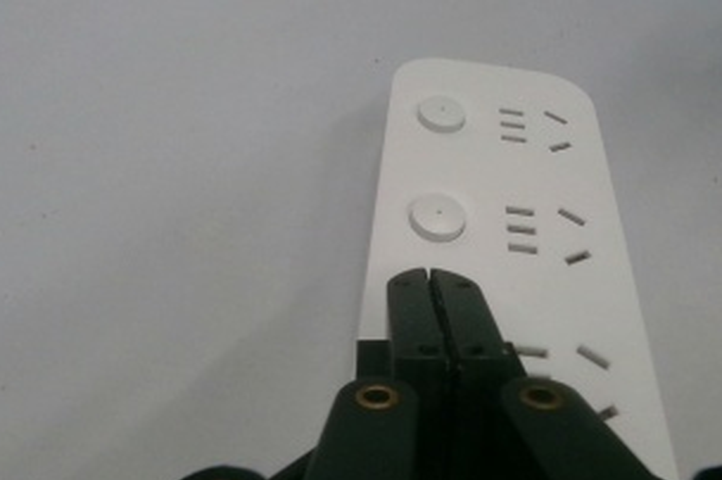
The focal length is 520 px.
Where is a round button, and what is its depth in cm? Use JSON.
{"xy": [438, 219], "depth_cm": 13.0}
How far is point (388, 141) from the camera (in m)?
0.148
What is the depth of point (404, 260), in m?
0.125
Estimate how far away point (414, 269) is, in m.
0.120
